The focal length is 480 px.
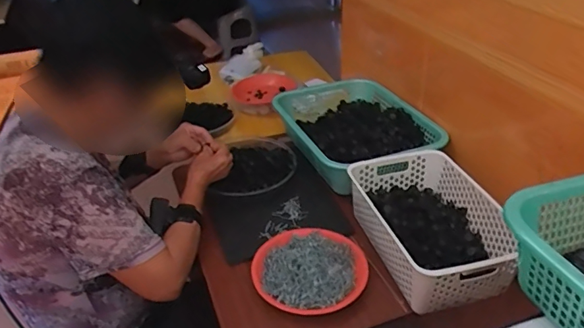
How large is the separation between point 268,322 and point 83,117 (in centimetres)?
62.1

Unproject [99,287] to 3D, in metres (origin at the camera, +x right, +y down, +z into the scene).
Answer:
(-0.343, 0.221, 0.862)

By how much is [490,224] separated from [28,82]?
86.0 cm

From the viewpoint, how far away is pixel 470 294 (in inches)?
30.15

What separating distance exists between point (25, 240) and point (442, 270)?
0.64 m

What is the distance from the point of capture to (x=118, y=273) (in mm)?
794

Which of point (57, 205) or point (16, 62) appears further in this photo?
point (16, 62)

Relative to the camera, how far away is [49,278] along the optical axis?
79.9 cm

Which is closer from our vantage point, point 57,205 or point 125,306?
point 57,205

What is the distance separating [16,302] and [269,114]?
2.814ft

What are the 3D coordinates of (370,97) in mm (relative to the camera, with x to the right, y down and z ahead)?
(217, -183, 1330)

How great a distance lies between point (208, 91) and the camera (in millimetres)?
1723

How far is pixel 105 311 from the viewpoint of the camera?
872 millimetres

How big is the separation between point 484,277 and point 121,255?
567mm

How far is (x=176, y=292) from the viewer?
832mm

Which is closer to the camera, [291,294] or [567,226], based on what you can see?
[567,226]

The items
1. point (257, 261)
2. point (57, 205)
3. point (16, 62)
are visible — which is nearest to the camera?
point (57, 205)

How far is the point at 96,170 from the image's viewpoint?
0.77 m

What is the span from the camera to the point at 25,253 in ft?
2.52

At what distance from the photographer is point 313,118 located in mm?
1336

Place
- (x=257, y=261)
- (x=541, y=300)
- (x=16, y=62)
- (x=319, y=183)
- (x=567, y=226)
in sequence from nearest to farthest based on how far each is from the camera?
(x=541, y=300), (x=567, y=226), (x=257, y=261), (x=319, y=183), (x=16, y=62)

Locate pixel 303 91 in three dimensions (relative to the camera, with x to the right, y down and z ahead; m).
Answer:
(0.032, -0.197, 1.317)

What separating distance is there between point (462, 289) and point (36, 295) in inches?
27.74
